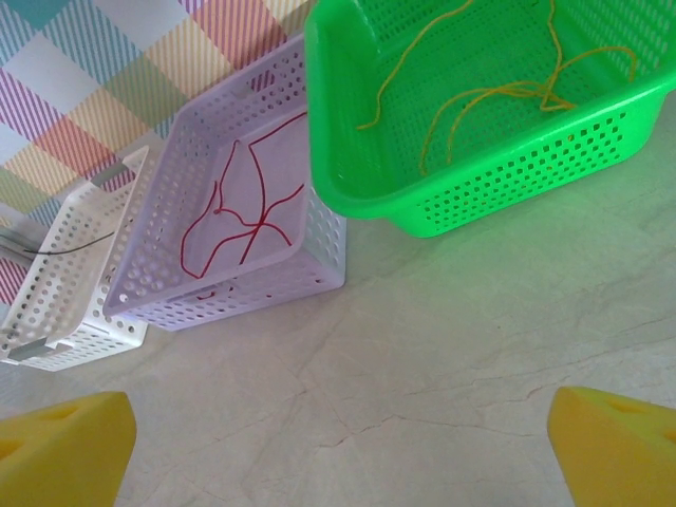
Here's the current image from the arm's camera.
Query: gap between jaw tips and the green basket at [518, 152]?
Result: 20.2 centimeters.
